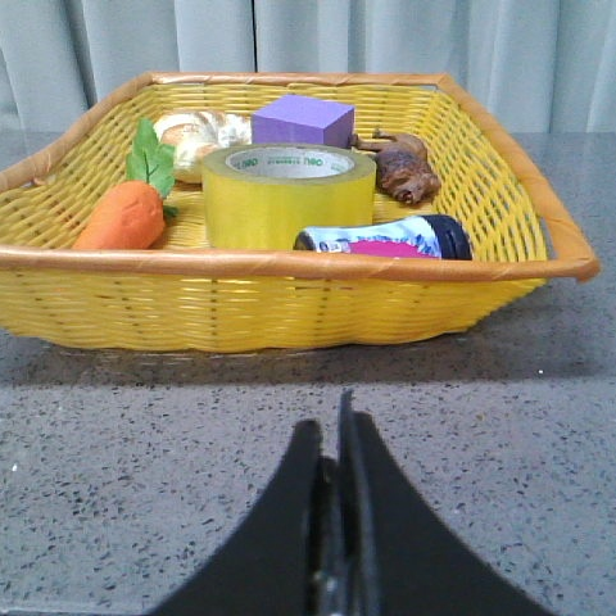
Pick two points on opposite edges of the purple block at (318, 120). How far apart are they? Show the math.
Physical size ~ 8.0 cm
Opposite edges: (252, 117), (354, 123)
Apparent size = sqrt((354 - 252)**2 + (123 - 117)**2) = 102 px
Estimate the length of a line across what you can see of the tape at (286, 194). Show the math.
Physical size ~ 10.6 cm
Opposite edges: (203, 196), (375, 196)
Apparent size = 375 - 203 = 172 px
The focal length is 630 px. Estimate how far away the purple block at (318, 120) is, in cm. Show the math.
Distance = focal length * physical size / apparent size = 630 * 8.0 / 102 = 49.4 cm
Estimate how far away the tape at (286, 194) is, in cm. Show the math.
Distance = focal length * physical size / apparent size = 630 * 10.6 / 172 = 38.8 cm
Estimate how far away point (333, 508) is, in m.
0.095
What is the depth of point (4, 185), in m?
0.348
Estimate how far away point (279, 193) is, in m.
0.357
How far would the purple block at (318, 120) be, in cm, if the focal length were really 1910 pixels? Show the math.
Distance = focal length * physical size / apparent size = 1910 * 8.0 / 102 = 149.8 cm
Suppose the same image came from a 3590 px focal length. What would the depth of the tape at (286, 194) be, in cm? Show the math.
Distance = focal length * physical size / apparent size = 3590 * 10.6 / 172 = 221.2 cm
